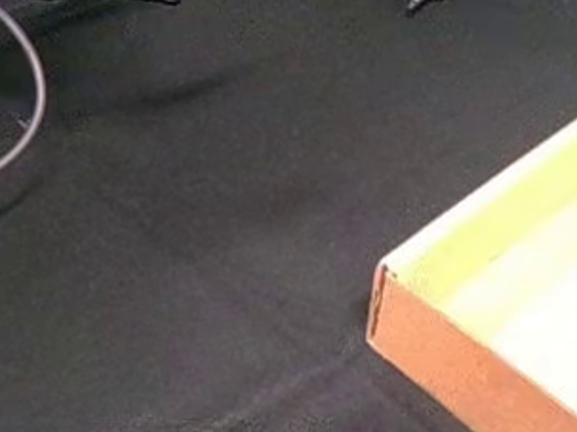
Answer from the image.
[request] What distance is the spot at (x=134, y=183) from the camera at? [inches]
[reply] 12.1
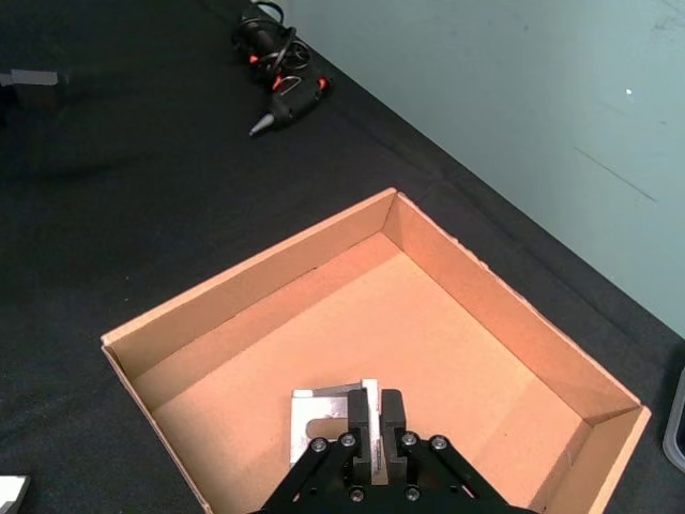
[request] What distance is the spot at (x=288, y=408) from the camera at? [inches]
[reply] 8.8
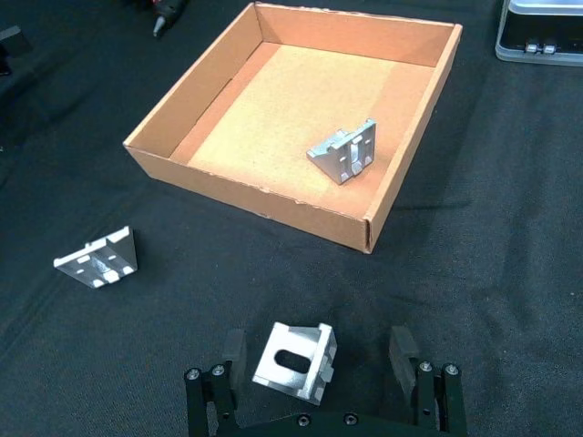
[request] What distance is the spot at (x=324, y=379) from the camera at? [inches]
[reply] 7.4
